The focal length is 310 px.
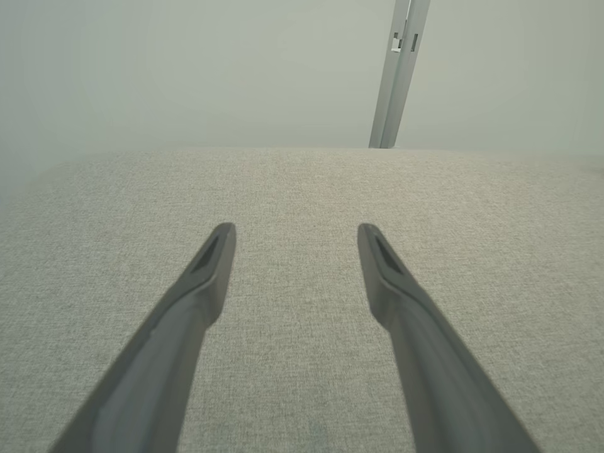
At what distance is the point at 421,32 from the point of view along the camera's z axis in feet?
2.13

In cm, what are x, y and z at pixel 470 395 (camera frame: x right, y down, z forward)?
(3.1, 3.1, 5.7)

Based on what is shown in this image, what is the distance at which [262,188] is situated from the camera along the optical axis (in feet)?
1.10

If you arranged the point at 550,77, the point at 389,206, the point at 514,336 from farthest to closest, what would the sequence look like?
the point at 550,77, the point at 389,206, the point at 514,336

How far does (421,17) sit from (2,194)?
109.0 cm

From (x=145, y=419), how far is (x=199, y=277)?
3.4cm

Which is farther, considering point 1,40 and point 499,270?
point 1,40

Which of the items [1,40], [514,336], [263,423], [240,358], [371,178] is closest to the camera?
[263,423]

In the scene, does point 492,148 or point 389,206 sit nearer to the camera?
point 389,206

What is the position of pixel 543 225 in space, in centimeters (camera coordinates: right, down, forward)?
(23.9, -0.1, 30.7)

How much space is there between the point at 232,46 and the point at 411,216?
1.758ft

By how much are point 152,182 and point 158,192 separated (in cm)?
3.0

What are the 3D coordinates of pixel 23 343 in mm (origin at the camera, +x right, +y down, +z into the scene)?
(-177, 75, 182)

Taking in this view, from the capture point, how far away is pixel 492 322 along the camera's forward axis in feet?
0.71

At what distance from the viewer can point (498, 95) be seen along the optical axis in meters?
0.76

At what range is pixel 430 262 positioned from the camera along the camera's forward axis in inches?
10.09

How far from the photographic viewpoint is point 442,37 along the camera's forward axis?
661 millimetres

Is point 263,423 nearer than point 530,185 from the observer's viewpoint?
Yes

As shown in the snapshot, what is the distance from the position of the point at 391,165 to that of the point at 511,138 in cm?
63.8

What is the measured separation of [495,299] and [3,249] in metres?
0.41

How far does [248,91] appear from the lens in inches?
26.29

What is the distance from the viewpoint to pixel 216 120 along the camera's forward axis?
69.7 cm

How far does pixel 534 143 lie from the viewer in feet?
2.77
